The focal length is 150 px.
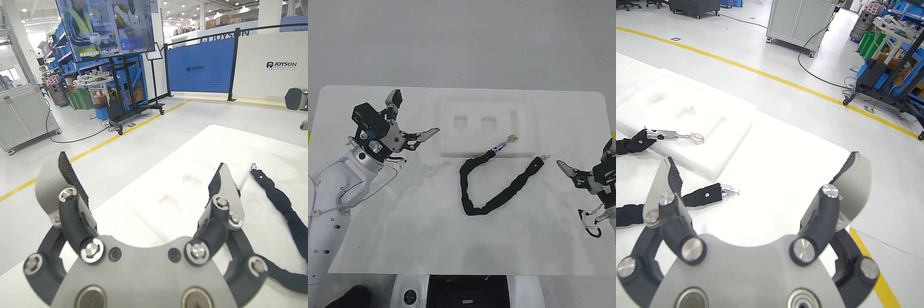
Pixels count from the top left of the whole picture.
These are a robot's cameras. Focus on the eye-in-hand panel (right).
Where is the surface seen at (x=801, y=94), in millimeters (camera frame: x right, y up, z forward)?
(366, 698, 1764)

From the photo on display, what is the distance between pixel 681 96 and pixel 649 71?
0.21 meters

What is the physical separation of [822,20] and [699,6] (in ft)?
8.54

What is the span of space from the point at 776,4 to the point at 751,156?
301.8 centimetres

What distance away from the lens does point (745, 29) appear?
286.6 centimetres

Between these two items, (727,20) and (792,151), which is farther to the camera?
(727,20)

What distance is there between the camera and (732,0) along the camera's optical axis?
154.44 inches

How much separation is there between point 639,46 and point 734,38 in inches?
58.63

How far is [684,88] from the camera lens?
375 millimetres

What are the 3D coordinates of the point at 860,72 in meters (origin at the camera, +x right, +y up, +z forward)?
(1.457, 1.306, 2.401)

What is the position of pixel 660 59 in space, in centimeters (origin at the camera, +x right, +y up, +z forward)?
(-132.7, 114.2, 157.6)

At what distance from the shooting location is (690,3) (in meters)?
2.67

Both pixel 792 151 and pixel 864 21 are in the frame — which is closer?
pixel 792 151

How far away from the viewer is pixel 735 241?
0.796 ft

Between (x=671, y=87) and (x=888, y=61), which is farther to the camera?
(x=888, y=61)

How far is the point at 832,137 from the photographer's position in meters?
1.42

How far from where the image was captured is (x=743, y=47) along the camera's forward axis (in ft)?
7.41

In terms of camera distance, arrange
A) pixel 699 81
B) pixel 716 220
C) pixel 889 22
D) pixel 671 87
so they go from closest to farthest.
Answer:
pixel 716 220 → pixel 671 87 → pixel 699 81 → pixel 889 22

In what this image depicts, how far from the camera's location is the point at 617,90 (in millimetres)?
350

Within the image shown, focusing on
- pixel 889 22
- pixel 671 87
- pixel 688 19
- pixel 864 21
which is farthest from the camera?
pixel 864 21

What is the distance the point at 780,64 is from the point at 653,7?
141.82 inches

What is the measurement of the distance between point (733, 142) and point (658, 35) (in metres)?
2.92

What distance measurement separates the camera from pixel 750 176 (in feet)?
1.03
